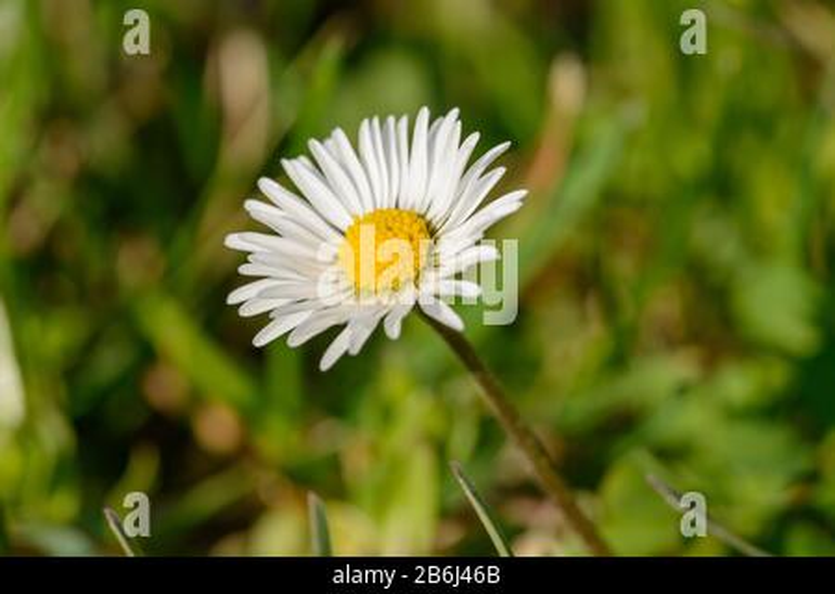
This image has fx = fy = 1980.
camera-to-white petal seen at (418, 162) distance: 15 cm
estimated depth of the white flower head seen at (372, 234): 15 cm
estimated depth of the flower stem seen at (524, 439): 15 cm
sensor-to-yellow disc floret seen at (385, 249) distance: 15 cm
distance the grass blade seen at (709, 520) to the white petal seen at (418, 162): 4 cm
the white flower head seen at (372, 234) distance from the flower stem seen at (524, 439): 2 cm
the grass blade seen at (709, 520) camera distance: 15 cm
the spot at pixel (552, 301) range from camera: 20 cm
